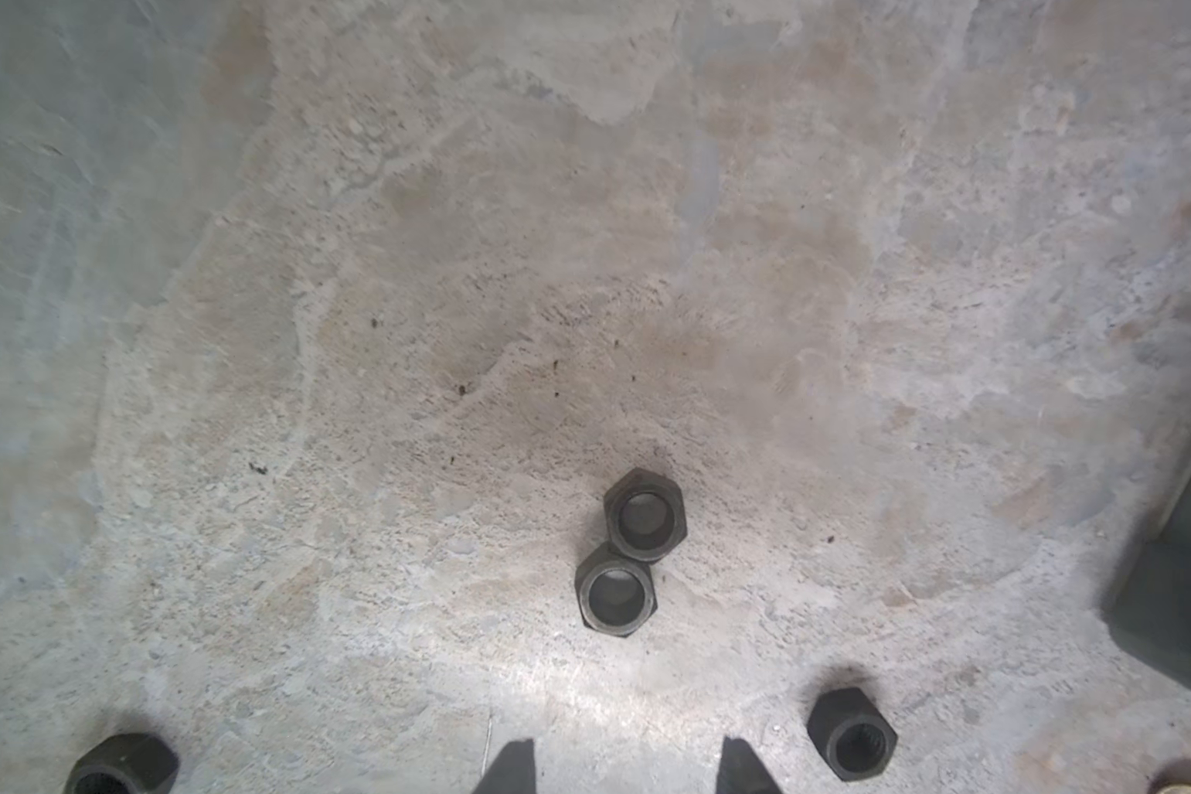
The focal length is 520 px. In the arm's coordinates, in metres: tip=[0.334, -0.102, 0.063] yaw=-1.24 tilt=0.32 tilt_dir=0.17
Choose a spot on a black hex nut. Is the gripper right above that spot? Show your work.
Black hex nut: pixel (644, 499)
Where the gripper would land: (614, 646)
Gap right in the image ≈ 0.008 m
Gap up in the image ≈ 0.035 m
Image right, in the arm's axes = (cos(yaw), sin(yaw)) = (cos(-1.24), sin(-1.24)) = (0.325, -0.946)
Image up, in the arm's axes = (-sin(yaw), cos(yaw)) = (0.946, 0.325)
Move = gap right × image right + gap up × image up = 0.008 × (0.325, -0.946) + 0.035 × (0.946, 0.325) = (0.036, 0.004) m
Goal = tip + move = (0.334, -0.102) + (0.036, 0.004) = (0.370, -0.098) m
Length of the move = √(0.036² + 0.004²) = 0.036 m
Lined up (within 0.02 m)? 0.036 ≥ 0.02, so no
